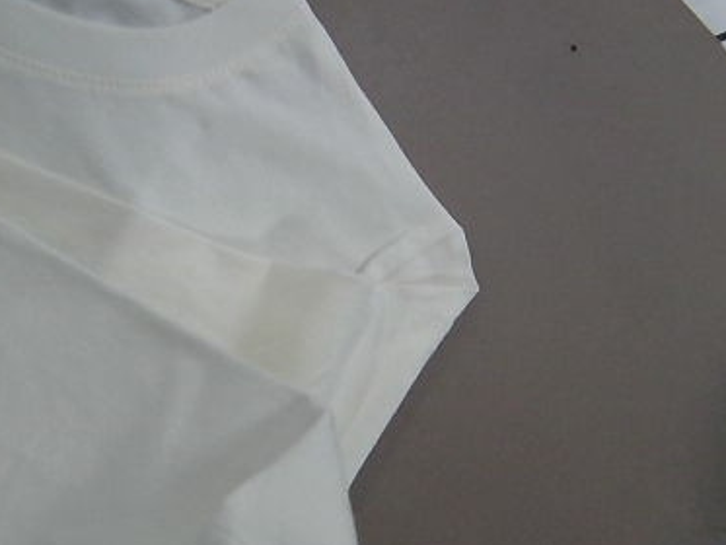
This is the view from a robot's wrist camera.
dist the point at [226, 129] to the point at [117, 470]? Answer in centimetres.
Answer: about 13cm
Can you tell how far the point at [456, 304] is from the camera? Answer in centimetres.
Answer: about 39cm
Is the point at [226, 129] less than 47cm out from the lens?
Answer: yes
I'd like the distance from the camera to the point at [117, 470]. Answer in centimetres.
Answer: about 29cm
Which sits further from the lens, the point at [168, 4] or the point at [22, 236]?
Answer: the point at [168, 4]
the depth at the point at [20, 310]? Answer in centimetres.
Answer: about 28cm
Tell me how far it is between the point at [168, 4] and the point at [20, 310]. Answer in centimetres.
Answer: about 13cm
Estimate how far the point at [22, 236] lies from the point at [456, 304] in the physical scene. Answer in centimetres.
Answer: about 18cm
